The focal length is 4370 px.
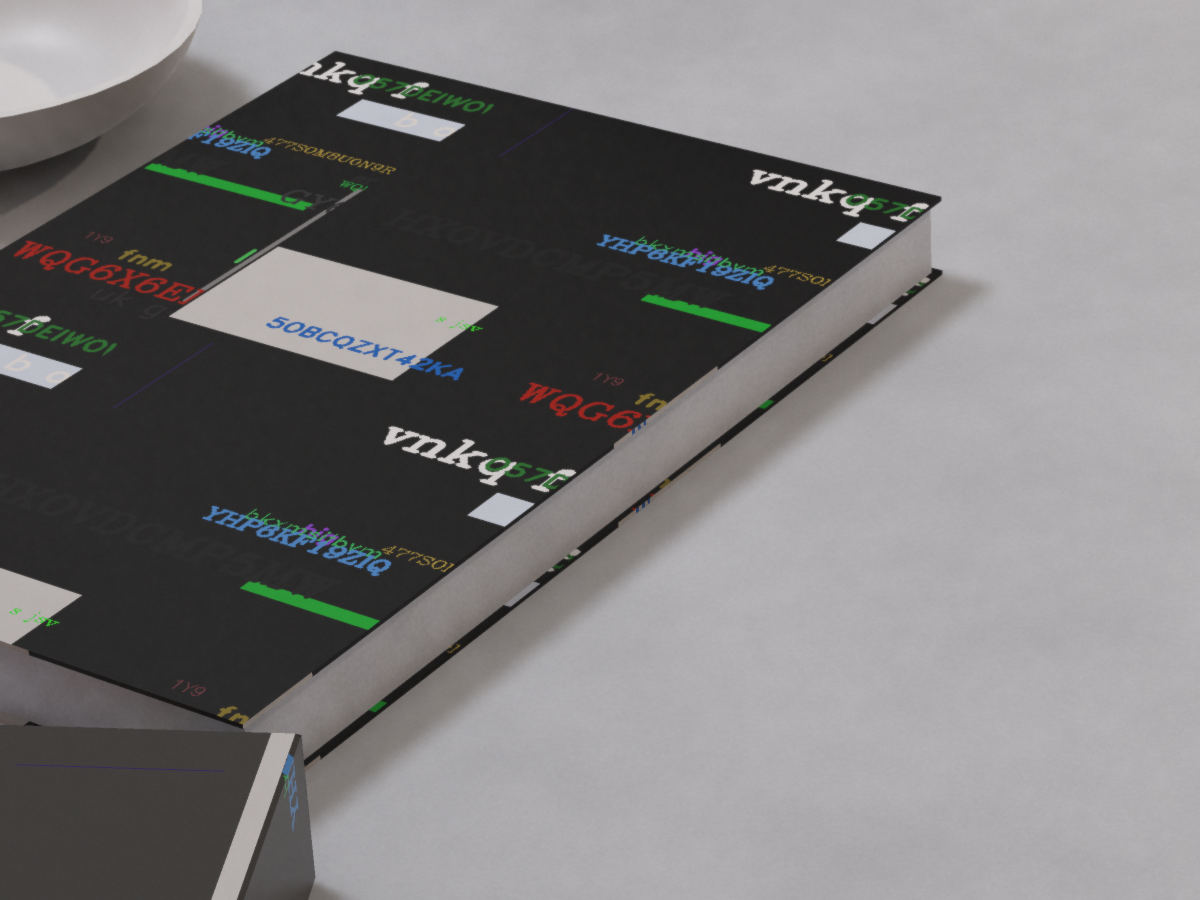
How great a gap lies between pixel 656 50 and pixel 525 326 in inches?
6.99

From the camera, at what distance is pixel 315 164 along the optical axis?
945mm

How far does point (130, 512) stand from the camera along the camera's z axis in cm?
81.6

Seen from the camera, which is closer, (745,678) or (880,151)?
(745,678)

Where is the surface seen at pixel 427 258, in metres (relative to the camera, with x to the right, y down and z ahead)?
(-0.036, -0.040, 0.902)

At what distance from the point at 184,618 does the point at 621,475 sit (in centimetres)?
10.0

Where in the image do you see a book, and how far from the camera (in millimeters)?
(384, 384), 855 millimeters

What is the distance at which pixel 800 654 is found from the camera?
795mm

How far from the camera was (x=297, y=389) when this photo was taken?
33.66 inches

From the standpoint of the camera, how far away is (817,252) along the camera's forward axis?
35.27 inches

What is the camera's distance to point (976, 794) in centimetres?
75.2

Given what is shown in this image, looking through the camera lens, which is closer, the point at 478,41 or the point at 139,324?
the point at 139,324

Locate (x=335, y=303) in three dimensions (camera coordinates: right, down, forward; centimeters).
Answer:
(-5.4, -3.0, 88.7)

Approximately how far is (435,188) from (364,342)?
71mm

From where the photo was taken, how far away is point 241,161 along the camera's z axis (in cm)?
94.8

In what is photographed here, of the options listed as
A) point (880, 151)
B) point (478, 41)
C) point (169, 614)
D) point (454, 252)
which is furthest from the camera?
point (478, 41)

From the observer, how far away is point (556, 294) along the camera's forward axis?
2.904 ft

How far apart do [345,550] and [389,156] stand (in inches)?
6.64
